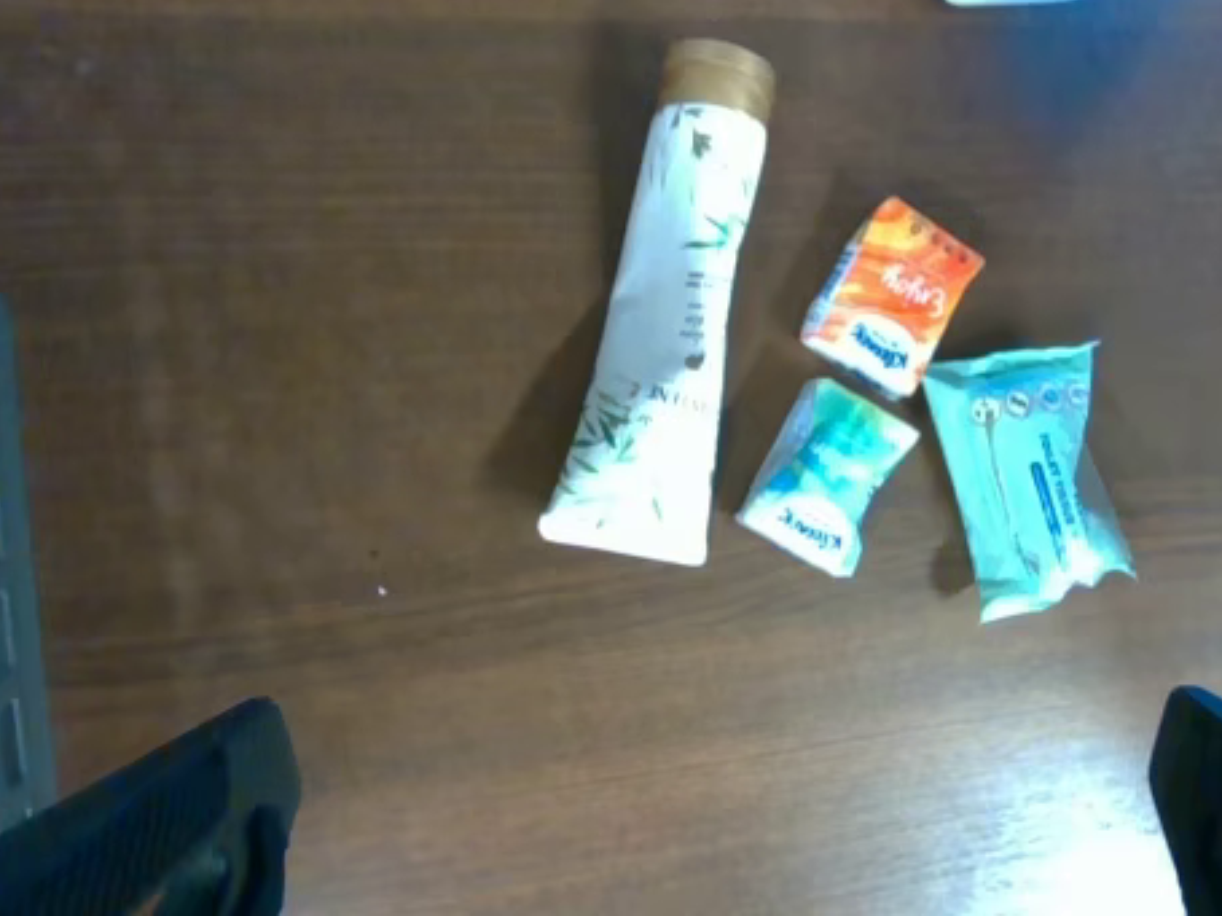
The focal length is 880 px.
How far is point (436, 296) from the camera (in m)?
0.37
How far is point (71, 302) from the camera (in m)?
0.34
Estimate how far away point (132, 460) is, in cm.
34.0
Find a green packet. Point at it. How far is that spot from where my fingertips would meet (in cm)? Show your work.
Where the fingertips would meet: pixel (721, 743), depth: about 9.5 cm
Green packet: pixel (1011, 396), depth: about 38.6 cm
Forward = object depth - fingertip depth = 38.6 - 9.5 = 29.1 cm
Right of the fingertips: about 12.5 cm
Down from the fingertips: about -5.1 cm
Distance = sqrt(forward^2 + right^2 + down^2) = sqrt(29.1^2 + 12.5^2 + (-5.1)^2) = 32.1 cm
